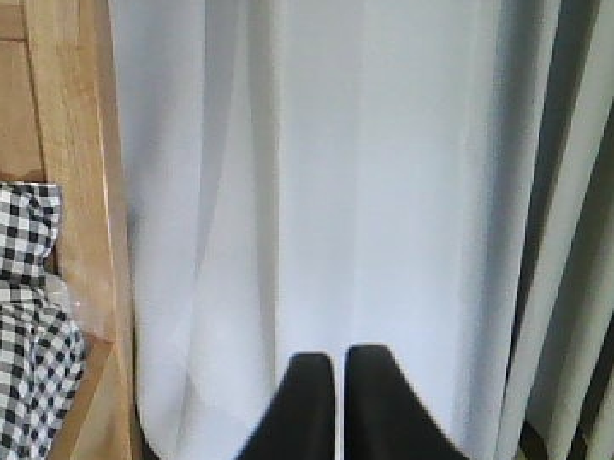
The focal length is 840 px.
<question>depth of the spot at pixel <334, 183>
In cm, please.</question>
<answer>94.2 centimetres.</answer>
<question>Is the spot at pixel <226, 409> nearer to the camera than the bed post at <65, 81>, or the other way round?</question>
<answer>The bed post at <65, 81>.</answer>
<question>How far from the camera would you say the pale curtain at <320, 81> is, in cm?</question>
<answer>88.4 centimetres.</answer>
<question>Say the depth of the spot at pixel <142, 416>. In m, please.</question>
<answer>1.040 metres.</answer>
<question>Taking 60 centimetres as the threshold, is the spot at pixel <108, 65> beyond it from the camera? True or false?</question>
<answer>True.</answer>
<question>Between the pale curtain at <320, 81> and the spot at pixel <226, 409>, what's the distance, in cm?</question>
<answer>41.8 centimetres.</answer>
